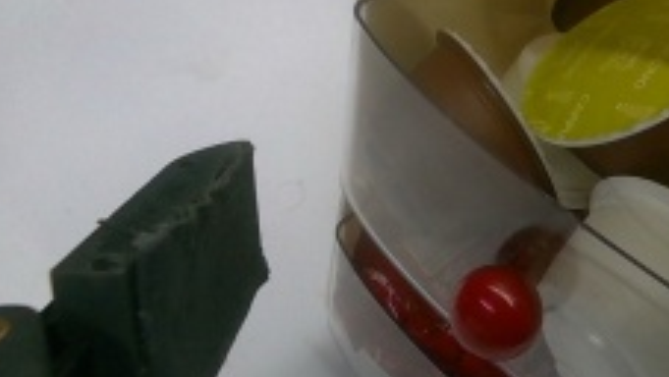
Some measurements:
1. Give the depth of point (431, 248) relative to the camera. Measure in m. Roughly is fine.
0.16 meters
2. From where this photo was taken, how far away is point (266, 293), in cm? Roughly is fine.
27 centimeters
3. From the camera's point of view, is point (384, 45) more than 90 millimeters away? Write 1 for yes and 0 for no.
1
